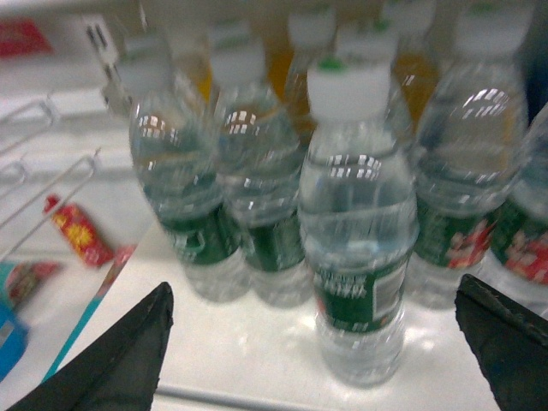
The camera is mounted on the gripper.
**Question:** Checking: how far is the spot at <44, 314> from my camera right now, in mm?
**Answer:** roughly 673 millimeters

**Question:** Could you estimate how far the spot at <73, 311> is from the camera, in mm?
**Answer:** roughly 666 millimeters

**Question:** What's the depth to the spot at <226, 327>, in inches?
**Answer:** roughly 12.4 inches

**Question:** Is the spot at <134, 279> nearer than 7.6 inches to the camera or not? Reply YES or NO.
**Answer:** NO

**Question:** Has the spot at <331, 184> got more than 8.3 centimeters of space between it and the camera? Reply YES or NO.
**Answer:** YES

